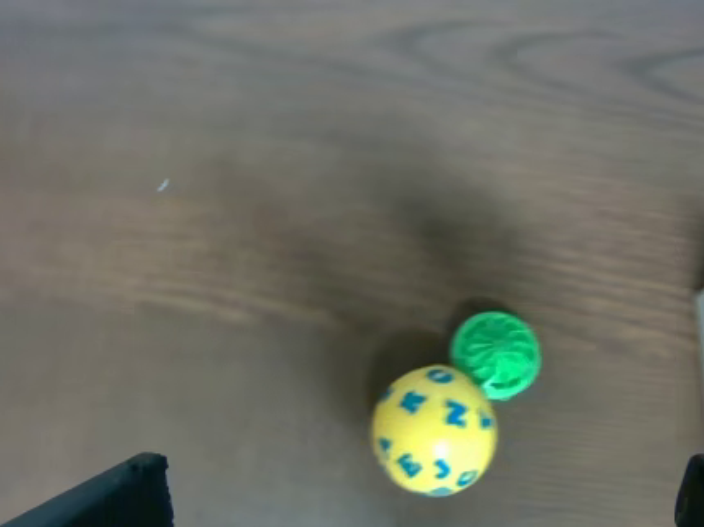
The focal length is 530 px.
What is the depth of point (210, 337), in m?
0.33
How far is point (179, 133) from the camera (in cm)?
39.1
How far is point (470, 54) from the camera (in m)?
0.43
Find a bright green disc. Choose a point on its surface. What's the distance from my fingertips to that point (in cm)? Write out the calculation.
Where the fingertips would meet: at (411, 484), depth ~ 9.5 cm
Bright green disc: at (495, 351), depth ~ 30.8 cm
Ahead = object depth - fingertip depth = 30.8 - 9.5 = 21.3 cm
Right of the fingertips ~ 4.6 cm
Down from the fingertips ~ -0.2 cm
Total distance = sqrt(ahead**2 + right**2 + down**2) = sqrt(21.3**2 + 4.6**2 + (-0.2)**2) = 21.8 cm
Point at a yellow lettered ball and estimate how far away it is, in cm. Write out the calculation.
Position in the image: (433, 418)
Edge pixels: (389, 387), (478, 476)
Size in pixels = sqrt((478 - 389)**2 + (476 - 387)**2) = 126 px
Actual size ~ 6.3 cm
Distance from the camera = focal length * actual size / size in pixels = 530 * 6.3 / 126 = 26.5 cm
